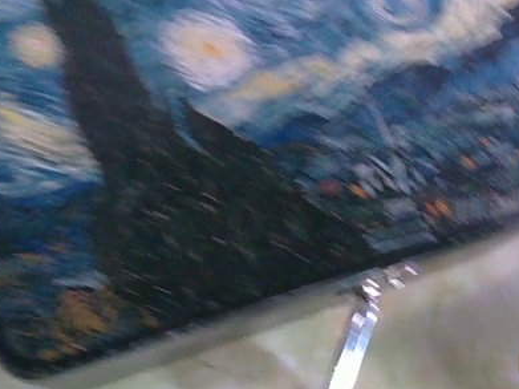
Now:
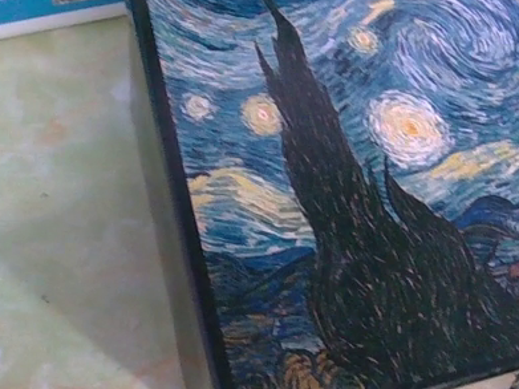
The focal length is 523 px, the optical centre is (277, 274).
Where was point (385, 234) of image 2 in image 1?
[179, 160]
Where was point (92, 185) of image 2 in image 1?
out of view
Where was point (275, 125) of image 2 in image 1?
[53, 56]
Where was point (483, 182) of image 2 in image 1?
[292, 99]
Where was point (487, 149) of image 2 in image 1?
[298, 65]
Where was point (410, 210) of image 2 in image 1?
[208, 133]
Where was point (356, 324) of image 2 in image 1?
[144, 255]
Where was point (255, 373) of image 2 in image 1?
[25, 314]
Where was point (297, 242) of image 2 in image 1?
[78, 175]
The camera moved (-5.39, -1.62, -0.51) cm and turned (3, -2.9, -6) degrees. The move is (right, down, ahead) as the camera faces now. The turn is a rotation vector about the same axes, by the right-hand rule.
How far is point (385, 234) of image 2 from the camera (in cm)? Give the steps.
In image 1: (179, 160)
Lens distortion: small
Corrected for the turn = (179, 160) rotated by (-3, 2.9, 6) degrees = (218, 181)
Parallax in x = 218 - 385 = -167 px
Pixels from centre = 218 - 277 = -59 px
Depth = (focal length * move right - pixels from centre * move ahead) / parallax = (523 * (-5.39) - (-59) * (-0.51)) / (-167) = (-2818.97 - 30.09) / (-167) = -2849.06 / (-167) = 17.1 cm
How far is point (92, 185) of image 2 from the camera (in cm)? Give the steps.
In image 1: out of view, so can't triangulate
Depth ~ 23.9 cm
